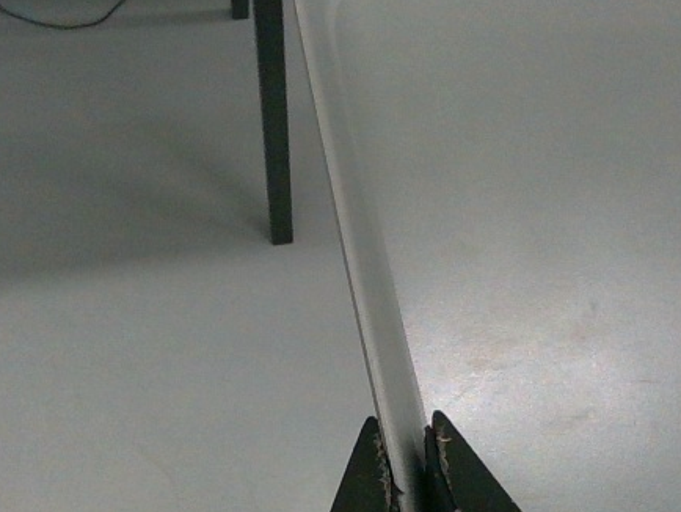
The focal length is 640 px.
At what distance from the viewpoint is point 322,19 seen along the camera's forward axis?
0.14m

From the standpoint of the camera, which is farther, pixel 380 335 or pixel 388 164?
pixel 388 164

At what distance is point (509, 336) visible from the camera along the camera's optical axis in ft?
0.36

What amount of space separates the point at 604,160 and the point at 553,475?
0.220 ft

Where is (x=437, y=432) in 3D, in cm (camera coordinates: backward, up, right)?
(-8.5, -2.4, 1.3)

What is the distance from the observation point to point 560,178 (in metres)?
0.13

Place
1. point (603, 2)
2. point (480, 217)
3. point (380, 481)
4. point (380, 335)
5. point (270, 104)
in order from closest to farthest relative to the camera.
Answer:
point (380, 481), point (380, 335), point (480, 217), point (603, 2), point (270, 104)

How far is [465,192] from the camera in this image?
126mm

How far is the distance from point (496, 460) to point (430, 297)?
30 millimetres

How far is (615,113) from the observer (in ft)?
0.46

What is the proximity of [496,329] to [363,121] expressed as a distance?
5.2cm

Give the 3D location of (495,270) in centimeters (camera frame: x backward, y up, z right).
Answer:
(-11.7, -0.3, 2.8)

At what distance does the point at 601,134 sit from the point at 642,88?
0.02m

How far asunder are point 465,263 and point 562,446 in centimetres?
3.6

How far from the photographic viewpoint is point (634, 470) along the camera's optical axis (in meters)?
0.10

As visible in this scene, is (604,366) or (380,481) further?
(604,366)

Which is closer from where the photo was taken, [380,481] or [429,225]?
[380,481]

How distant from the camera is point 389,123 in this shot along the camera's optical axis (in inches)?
5.28

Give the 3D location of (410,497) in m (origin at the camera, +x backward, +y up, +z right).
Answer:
(-0.085, -0.033, 0.009)

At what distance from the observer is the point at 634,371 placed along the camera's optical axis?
4.26 inches

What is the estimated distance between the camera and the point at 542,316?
11.2cm

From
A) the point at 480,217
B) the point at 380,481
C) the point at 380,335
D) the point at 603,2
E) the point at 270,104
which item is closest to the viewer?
the point at 380,481

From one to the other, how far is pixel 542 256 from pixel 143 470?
2.934 feet
